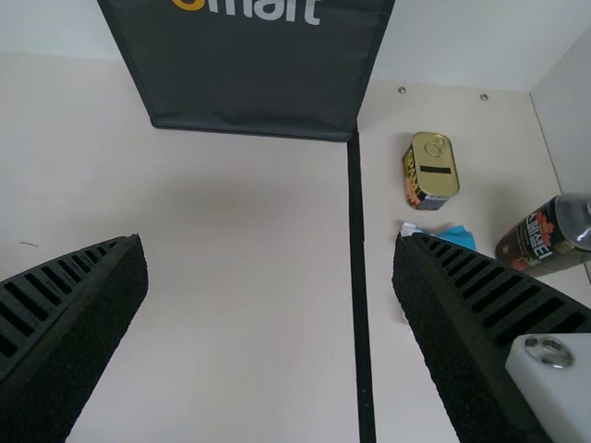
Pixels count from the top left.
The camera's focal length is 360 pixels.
how far away is the spot at pixel 325,405 from the camera in this shot
[cm] Digits only.
=> 38.9
how far away is the spot at pixel 191,246 from the camera in this shot
[cm] Digits only.
=> 45.2
how far away is the spot at pixel 510,105 from the camera in this shot
[cm] Digits only.
=> 59.1
how far away is the spot at pixel 557,121 from the camera in this shot
[cm] Digits only.
=> 54.0
how far away is the spot at pixel 391,236 from the camera in this shot
[cm] Digits only.
=> 47.9
how far away is the spot at pixel 24,92 from the camera in this shot
[cm] Digits only.
=> 53.3
